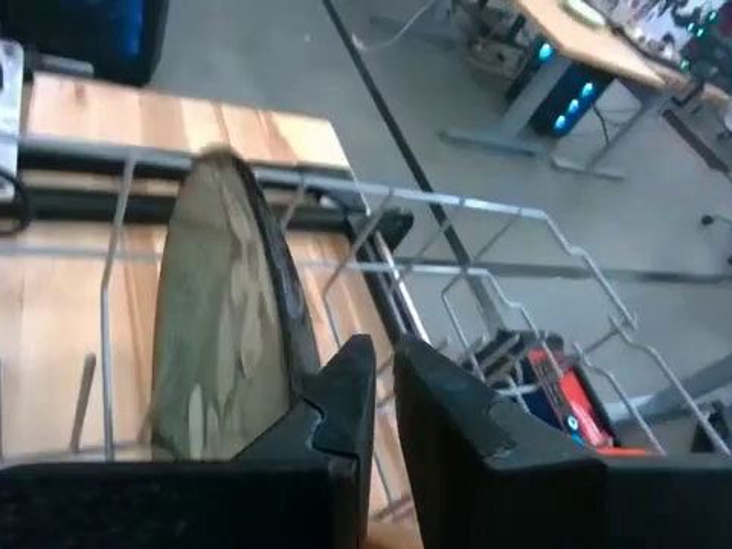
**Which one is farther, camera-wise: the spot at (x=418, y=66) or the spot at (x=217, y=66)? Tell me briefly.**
The farther one is the spot at (x=418, y=66).

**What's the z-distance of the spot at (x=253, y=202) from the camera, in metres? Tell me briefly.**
It's roughly 0.16 m from the lens.

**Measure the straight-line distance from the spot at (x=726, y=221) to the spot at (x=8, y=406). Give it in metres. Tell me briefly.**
About 4.29 m, straight-line.

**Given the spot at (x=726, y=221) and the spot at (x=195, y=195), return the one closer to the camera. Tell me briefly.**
It looks like the spot at (x=195, y=195) is nearer.

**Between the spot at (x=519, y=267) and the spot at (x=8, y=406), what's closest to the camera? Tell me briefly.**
Pretty sure it's the spot at (x=8, y=406).

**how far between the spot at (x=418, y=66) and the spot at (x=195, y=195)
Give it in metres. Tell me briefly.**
They're about 3.14 m apart.

